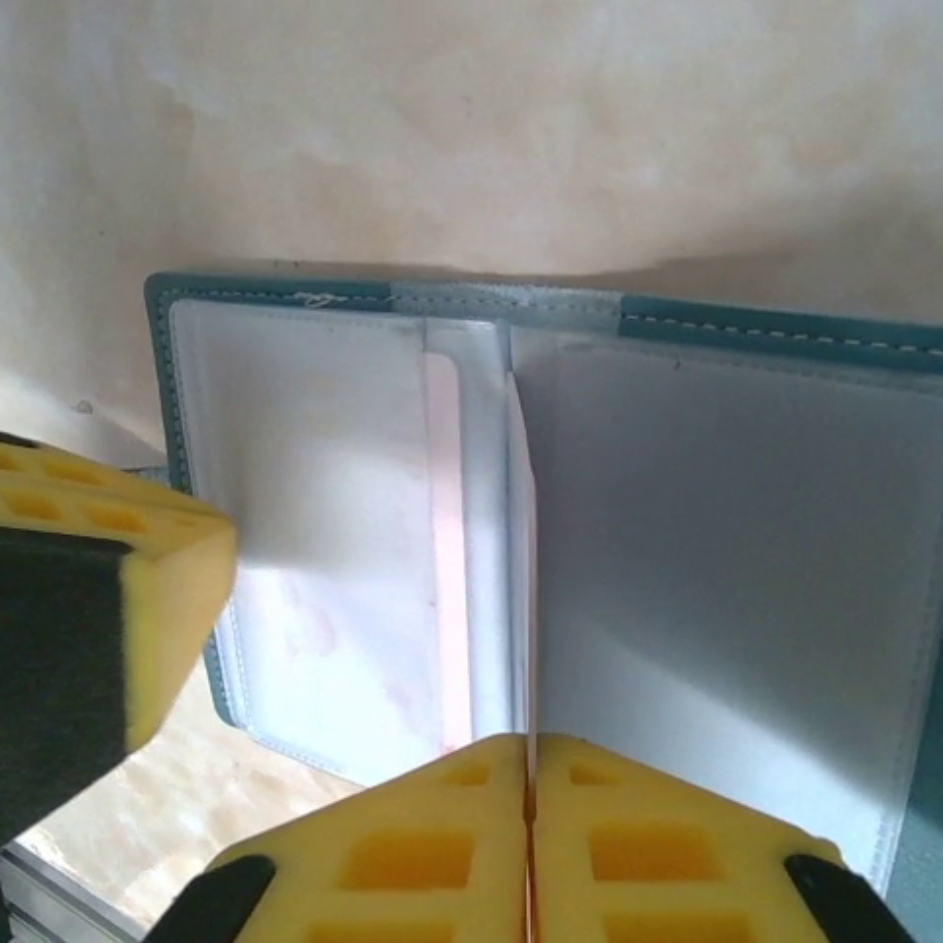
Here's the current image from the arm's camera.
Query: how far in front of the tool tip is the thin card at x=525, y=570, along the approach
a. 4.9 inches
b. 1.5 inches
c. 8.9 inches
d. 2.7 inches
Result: b
